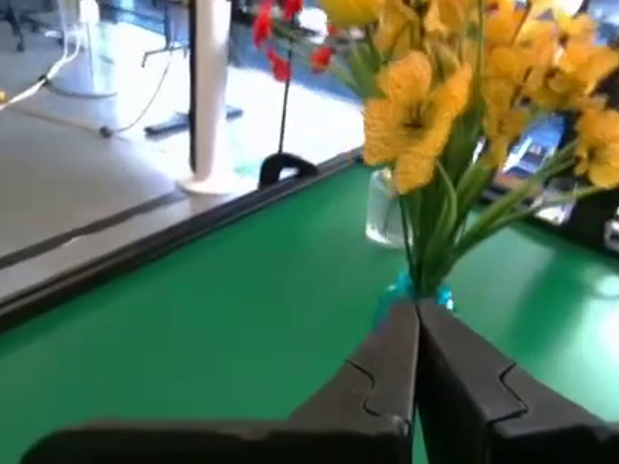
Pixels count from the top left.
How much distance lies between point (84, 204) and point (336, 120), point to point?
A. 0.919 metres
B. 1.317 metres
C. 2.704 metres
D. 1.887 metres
D.
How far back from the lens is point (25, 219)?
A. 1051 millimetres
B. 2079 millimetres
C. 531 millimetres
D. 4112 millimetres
B.
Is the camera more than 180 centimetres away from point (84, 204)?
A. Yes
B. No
A.
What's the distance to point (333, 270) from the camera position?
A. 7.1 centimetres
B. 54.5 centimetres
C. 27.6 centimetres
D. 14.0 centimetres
B.
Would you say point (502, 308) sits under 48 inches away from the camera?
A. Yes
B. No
A.
